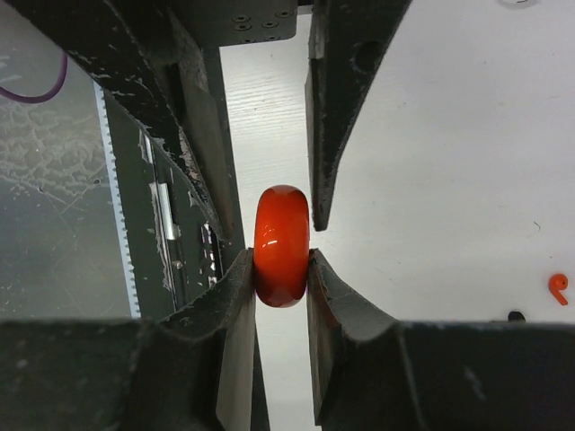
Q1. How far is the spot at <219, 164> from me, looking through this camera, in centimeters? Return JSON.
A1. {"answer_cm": 13.3}

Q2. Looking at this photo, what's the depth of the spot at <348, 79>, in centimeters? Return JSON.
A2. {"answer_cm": 9.2}

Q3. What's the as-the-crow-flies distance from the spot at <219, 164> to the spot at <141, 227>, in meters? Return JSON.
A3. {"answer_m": 0.344}

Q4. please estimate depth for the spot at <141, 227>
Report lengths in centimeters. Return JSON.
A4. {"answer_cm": 43.7}

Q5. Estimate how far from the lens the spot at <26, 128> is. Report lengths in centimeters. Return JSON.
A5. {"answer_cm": 45.7}

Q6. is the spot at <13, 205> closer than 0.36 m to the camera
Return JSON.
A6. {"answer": false}

